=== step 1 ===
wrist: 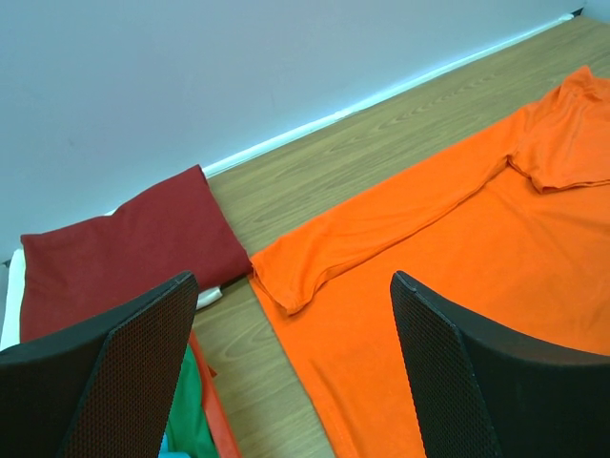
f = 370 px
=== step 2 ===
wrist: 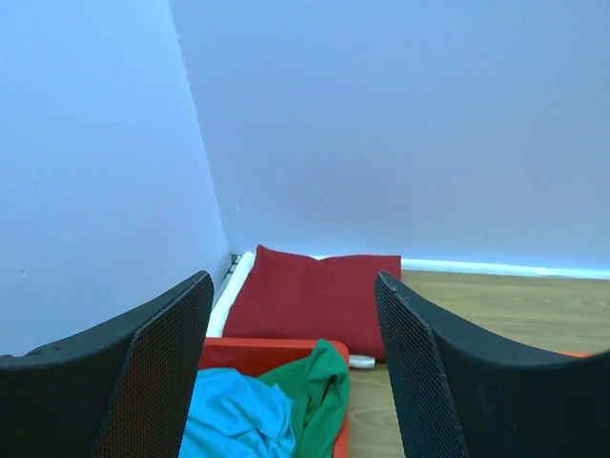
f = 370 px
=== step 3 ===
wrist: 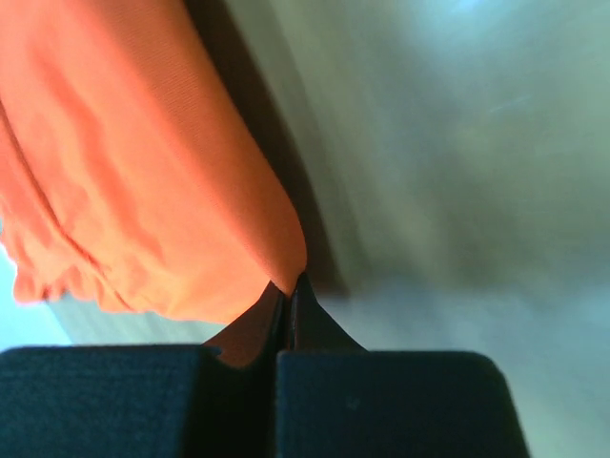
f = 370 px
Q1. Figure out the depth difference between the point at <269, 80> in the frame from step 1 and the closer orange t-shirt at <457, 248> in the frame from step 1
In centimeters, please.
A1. about 14.9 cm

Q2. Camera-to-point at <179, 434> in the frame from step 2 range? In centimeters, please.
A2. about 11.3 cm

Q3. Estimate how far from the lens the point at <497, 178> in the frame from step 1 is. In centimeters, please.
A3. about 49.6 cm

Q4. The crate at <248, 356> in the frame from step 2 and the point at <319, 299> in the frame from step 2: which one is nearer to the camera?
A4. the crate at <248, 356> in the frame from step 2

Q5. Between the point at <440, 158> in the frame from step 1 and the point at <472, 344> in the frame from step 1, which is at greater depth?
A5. the point at <440, 158> in the frame from step 1

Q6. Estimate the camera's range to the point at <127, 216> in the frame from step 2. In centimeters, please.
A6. about 49.1 cm

